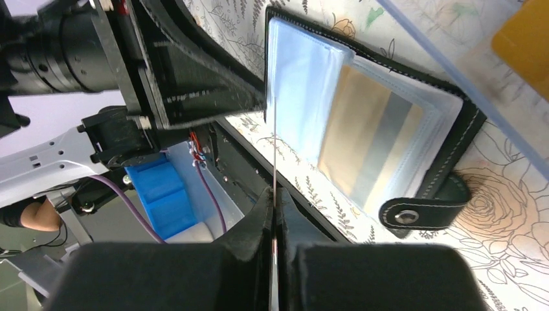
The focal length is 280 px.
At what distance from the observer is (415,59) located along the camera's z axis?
0.135 m

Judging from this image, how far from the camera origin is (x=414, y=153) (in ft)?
0.479

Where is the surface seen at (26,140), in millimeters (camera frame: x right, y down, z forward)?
(-560, -41, 618)

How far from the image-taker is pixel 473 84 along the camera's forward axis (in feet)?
0.390

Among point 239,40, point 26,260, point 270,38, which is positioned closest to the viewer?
point 270,38

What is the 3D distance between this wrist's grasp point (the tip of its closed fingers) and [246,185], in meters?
0.241

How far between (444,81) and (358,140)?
2.26 inches

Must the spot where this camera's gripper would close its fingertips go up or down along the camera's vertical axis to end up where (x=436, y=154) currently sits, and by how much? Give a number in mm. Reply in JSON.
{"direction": "up", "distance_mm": 20}

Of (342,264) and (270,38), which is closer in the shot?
(342,264)

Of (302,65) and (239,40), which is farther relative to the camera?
(239,40)

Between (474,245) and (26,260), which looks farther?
(26,260)

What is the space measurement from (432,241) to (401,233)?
0.75 inches

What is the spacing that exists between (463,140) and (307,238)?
0.097 metres

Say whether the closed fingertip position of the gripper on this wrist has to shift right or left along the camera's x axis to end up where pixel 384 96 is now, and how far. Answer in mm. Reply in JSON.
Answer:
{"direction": "right", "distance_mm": 57}

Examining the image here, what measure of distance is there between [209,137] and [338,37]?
28.3 centimetres

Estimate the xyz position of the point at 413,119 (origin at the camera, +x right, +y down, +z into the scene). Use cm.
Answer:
(6.8, -2.0, 13.9)

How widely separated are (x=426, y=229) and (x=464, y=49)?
0.083 meters

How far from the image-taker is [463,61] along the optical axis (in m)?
0.119

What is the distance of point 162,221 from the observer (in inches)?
29.61

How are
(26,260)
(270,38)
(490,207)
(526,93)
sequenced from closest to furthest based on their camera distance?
(526,93), (490,207), (270,38), (26,260)

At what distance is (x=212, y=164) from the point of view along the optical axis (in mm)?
460

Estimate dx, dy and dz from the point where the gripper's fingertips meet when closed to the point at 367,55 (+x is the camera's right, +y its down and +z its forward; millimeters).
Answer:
(50, -74, 2)

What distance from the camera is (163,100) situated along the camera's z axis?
0.208 metres

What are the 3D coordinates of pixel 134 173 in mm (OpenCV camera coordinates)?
(-403, 41, 789)

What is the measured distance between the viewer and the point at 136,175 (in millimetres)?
781

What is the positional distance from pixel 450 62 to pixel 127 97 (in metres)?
0.199

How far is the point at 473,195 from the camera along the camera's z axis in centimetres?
13.7
